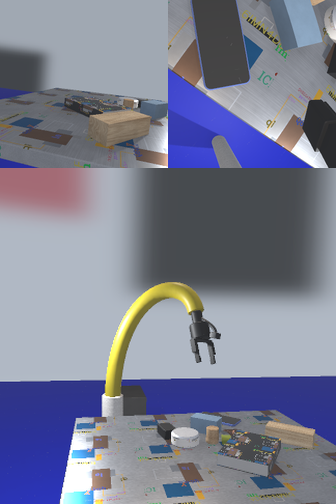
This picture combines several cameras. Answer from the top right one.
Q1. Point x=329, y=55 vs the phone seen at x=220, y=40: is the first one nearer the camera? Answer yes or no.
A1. No.

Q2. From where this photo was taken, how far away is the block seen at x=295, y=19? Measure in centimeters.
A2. 27.5 centimeters.

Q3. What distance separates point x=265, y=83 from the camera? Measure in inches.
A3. 12.4 inches.

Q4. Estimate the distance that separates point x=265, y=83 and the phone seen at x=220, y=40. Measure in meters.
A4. 0.104 meters.

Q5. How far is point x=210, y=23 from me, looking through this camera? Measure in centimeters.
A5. 27.3 centimeters.

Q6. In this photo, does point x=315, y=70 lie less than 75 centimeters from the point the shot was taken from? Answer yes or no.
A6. Yes.

